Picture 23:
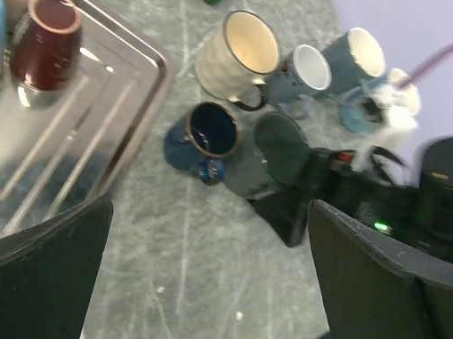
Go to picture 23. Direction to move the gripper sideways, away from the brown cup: right.
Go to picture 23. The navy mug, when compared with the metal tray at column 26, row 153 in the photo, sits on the right.
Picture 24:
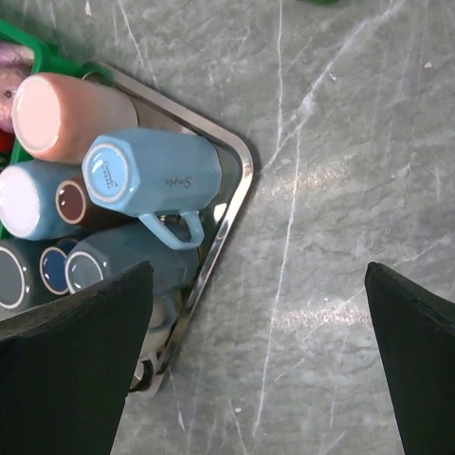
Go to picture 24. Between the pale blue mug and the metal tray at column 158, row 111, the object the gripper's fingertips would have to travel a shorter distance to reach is the pale blue mug.
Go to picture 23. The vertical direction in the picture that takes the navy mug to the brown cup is up.
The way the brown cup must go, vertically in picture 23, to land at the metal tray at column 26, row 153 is down.
